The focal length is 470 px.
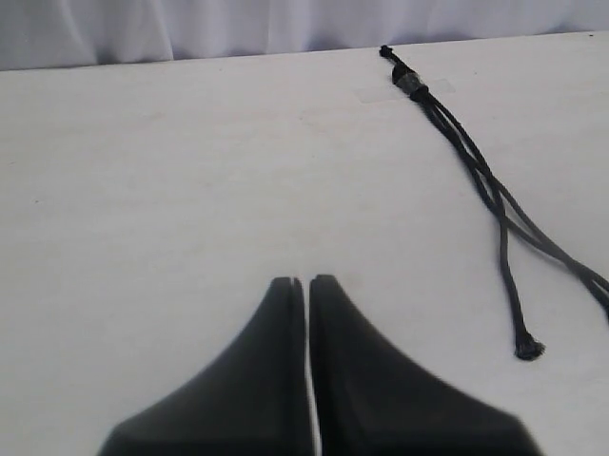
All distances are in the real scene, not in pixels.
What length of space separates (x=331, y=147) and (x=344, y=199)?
82mm

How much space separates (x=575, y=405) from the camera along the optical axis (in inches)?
14.26

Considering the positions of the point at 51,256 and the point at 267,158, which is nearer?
the point at 51,256

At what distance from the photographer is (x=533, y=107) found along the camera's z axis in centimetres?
62.5

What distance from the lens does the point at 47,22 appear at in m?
0.558

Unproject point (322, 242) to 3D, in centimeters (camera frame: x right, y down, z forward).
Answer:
(1.9, 3.4, 44.8)

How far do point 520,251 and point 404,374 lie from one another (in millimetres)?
438

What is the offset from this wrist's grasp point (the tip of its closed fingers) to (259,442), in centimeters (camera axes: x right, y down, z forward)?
(-0.6, -0.7, -6.9)

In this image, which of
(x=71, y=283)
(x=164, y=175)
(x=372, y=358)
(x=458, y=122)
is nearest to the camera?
(x=372, y=358)

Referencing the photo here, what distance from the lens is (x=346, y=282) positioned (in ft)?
1.379

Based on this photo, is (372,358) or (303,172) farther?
(303,172)

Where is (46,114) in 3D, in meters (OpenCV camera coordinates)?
(-0.293, -0.106, 0.540)

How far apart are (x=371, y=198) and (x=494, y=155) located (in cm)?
17.2

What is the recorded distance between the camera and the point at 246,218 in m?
0.461

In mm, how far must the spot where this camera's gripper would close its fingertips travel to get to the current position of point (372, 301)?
300

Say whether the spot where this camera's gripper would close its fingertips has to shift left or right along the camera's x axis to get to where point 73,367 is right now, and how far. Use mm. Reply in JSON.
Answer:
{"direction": "left", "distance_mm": 172}

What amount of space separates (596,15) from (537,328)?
0.623 meters

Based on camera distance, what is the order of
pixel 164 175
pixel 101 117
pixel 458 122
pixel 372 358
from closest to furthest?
pixel 372 358 < pixel 164 175 < pixel 101 117 < pixel 458 122

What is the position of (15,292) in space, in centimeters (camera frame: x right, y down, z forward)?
(-23.6, 7.0, 38.9)

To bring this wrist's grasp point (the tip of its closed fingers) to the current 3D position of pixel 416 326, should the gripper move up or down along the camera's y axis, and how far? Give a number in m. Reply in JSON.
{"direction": "down", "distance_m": 0.069}

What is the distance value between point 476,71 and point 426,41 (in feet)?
0.320

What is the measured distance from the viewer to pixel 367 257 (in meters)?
0.441

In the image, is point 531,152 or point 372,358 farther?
point 531,152

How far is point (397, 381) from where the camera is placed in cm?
6.9

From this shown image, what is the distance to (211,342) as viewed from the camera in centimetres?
37.2

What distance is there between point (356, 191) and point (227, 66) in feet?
0.893

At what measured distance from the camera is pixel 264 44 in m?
0.655
